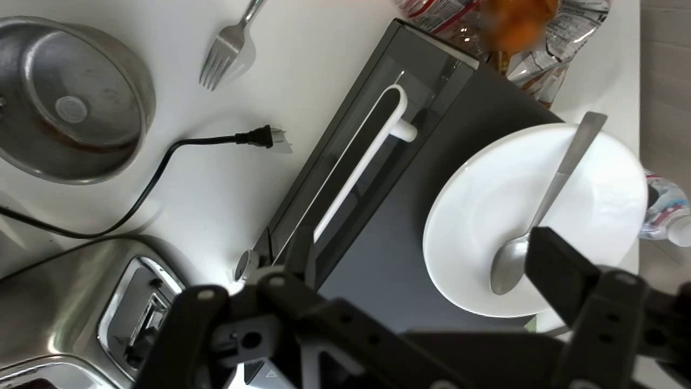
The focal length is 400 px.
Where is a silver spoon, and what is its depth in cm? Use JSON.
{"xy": [547, 202], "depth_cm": 30.1}
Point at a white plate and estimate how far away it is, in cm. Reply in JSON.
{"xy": [478, 216], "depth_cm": 30.2}
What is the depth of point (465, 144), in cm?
28.6
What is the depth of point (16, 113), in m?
0.41
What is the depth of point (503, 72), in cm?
39.6
